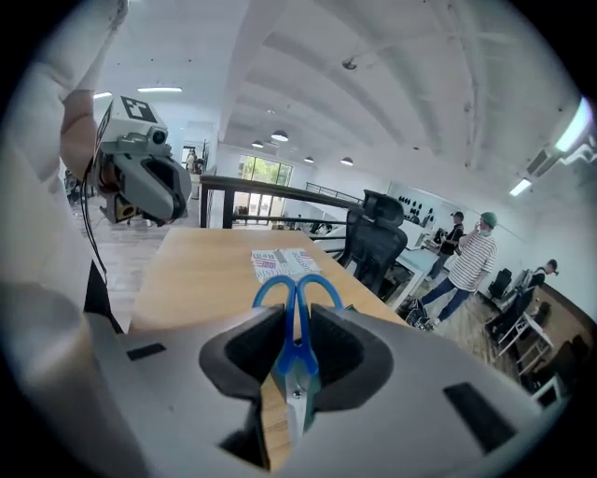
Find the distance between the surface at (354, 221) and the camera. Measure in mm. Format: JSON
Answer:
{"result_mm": 988}
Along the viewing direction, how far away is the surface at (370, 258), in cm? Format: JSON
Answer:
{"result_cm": 91.8}
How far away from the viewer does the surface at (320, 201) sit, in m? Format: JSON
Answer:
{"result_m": 1.183}
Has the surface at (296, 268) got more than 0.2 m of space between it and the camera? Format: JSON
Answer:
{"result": true}
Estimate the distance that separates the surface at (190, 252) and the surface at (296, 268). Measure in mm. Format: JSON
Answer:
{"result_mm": 426}
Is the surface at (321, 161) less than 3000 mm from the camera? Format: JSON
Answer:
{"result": false}
